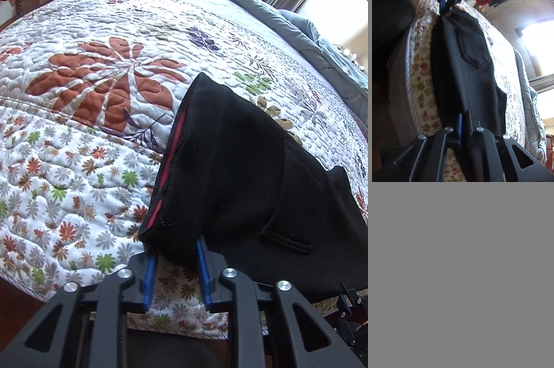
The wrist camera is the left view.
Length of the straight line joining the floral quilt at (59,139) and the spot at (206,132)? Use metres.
Approx. 0.123 m.
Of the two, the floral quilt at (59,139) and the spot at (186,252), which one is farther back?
The floral quilt at (59,139).
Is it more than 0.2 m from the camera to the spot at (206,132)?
No.
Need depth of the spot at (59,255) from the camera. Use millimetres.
Approx. 100 mm.
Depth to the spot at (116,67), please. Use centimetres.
Approx. 16.4 cm.
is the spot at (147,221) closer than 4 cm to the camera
No.
